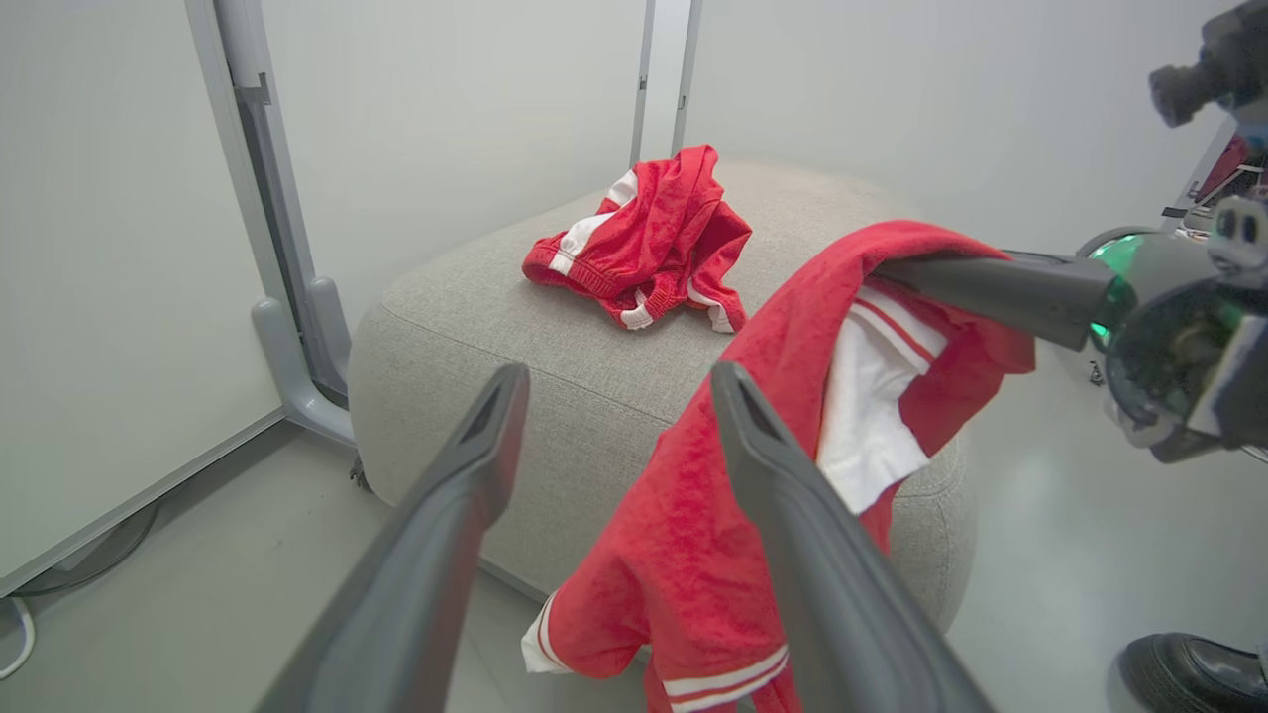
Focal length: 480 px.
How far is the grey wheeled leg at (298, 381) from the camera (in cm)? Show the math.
Actual size ≈ 20.1 cm
Edges: (254, 305), (331, 438)
Size in the image = √((331 − 254)² + (438 − 305)²) = 154 px
Distance from the camera = focal length × actual size / size in the image = 480 × 20.1 / 154 = 62.6 cm
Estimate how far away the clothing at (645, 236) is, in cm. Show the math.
Actual size ≈ 14.8 cm
Edges: (559, 234), (746, 240)
Size in the image = √((746 − 559)² + (240 − 234)²) = 187 px
Distance from the camera = focal length × actual size / size in the image = 480 × 14.8 / 187 = 38.0 cm
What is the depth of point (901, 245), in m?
0.155
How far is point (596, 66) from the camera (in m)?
1.137
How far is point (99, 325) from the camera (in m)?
0.455
